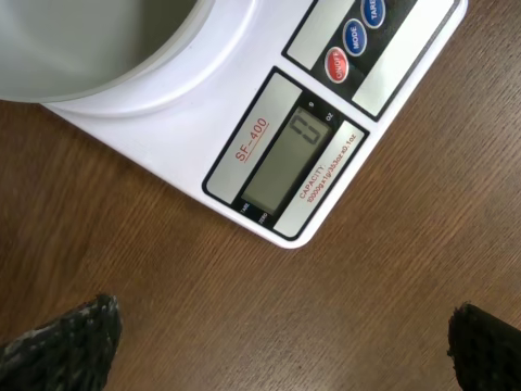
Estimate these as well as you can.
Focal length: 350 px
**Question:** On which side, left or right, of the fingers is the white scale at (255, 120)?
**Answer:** left

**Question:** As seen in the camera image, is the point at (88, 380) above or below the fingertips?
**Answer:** below

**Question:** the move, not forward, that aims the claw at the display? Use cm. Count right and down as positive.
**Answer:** [0.4, -2.0]

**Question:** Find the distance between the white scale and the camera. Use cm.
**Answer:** 16.6

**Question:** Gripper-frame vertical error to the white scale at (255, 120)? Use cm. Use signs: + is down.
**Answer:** -3.1

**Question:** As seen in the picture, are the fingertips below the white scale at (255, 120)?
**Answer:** yes

